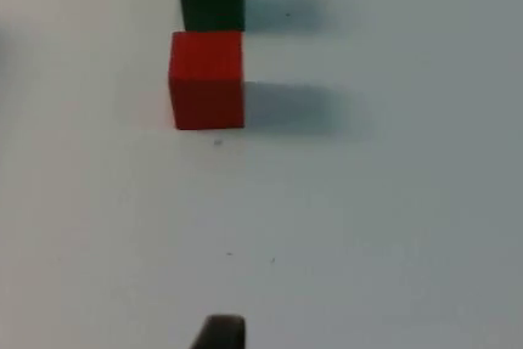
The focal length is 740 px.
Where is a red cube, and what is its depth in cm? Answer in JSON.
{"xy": [206, 61], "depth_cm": 50.3}
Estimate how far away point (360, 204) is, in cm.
48.7
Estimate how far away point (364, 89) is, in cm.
55.9
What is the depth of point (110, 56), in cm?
58.9
